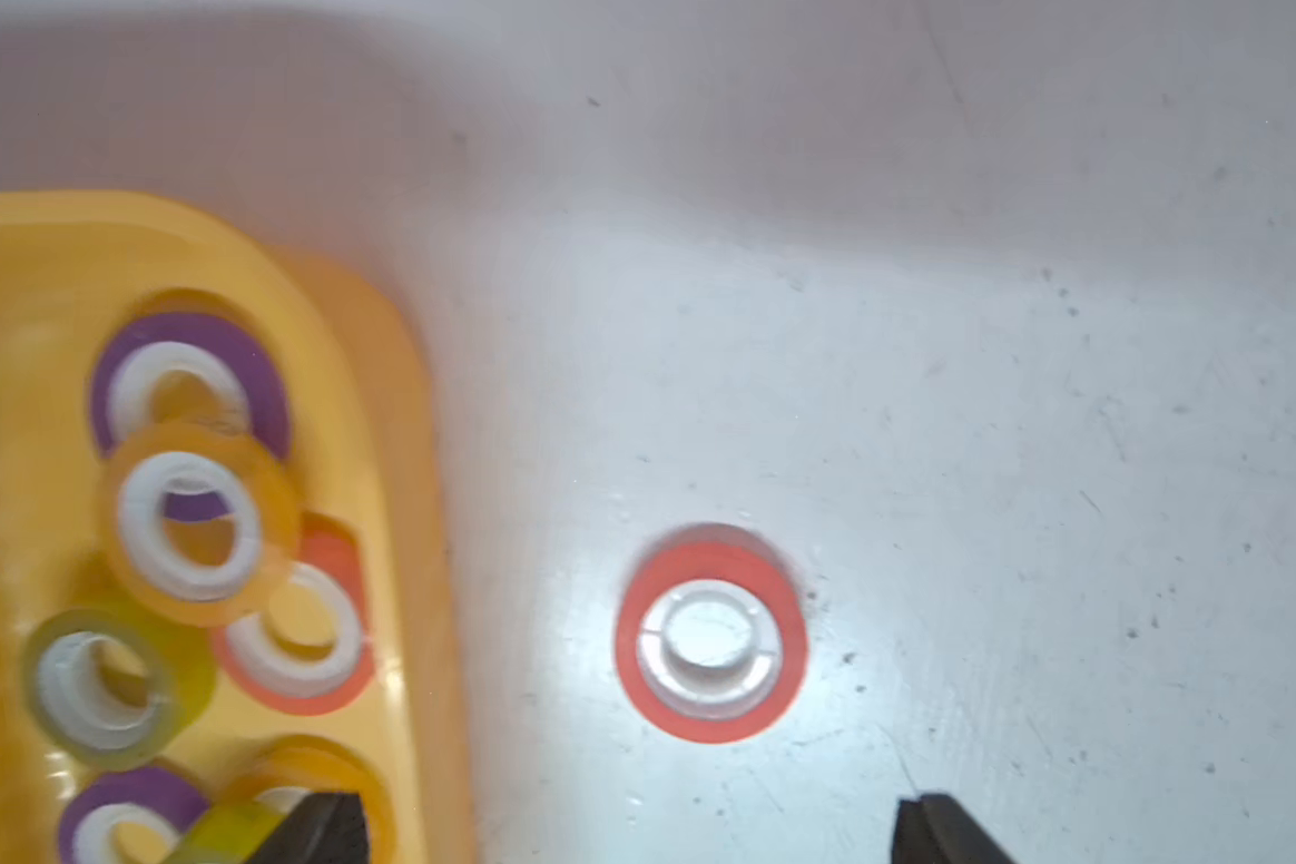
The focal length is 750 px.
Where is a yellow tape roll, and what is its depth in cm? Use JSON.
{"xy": [178, 458], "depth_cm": 20.3}
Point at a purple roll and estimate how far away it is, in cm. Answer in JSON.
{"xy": [148, 796], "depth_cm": 23.8}
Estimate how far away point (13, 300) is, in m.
0.219
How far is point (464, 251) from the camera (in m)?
0.203
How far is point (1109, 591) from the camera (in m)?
0.206
